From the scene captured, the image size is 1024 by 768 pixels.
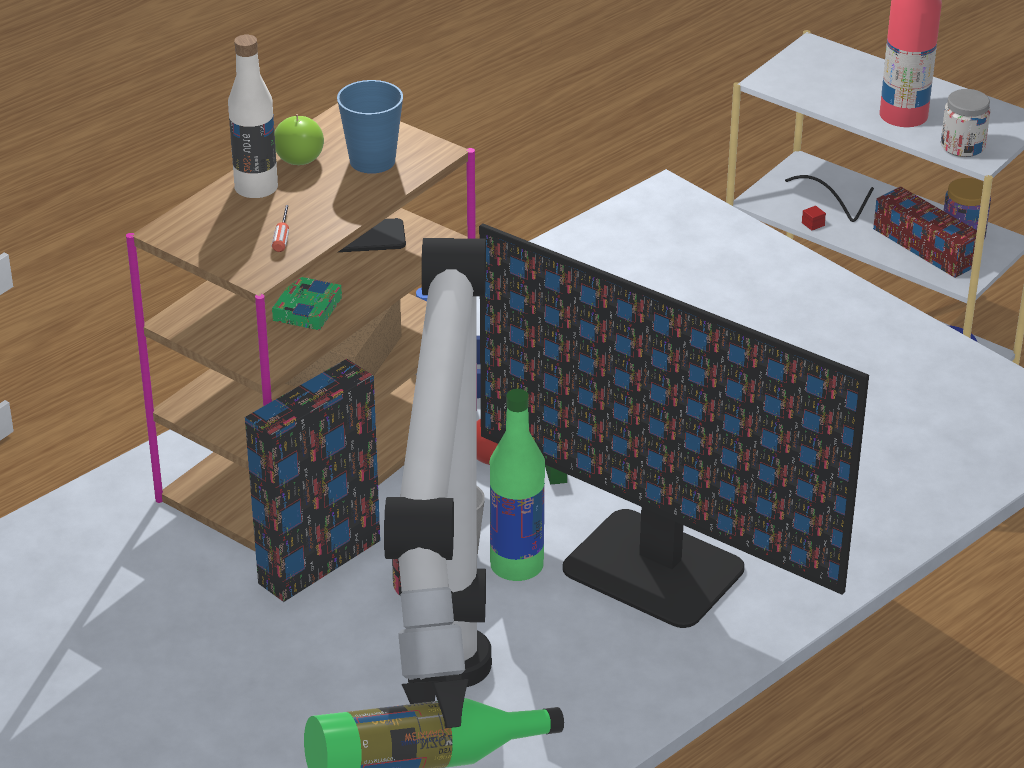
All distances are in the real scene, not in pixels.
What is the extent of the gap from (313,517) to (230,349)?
10.15 inches

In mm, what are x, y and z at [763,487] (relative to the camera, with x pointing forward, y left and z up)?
(3330, -334, -137)

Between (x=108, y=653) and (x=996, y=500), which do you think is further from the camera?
(x=996, y=500)

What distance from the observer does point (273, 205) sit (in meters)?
3.441

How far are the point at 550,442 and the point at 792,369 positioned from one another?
1.534ft

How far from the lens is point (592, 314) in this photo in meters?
3.351

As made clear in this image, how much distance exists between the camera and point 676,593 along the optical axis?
11.467 ft

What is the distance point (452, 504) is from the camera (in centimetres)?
286.5

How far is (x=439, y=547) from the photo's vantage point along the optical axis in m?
2.853

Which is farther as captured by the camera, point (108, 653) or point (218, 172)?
point (218, 172)

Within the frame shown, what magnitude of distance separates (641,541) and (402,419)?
46.3cm

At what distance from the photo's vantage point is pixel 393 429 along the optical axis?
3.776 meters

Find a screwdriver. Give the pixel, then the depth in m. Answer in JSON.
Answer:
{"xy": [281, 234], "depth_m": 3.351}

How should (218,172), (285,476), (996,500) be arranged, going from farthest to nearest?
(218,172), (996,500), (285,476)

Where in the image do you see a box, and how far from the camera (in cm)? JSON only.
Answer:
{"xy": [307, 303], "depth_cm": 347.7}

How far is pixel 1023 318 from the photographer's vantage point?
4.806 metres

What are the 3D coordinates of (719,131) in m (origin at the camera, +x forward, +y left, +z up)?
(6.024, -0.498, 0.606)

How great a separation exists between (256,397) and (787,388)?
81.3cm

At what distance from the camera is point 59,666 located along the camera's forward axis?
3.392 meters
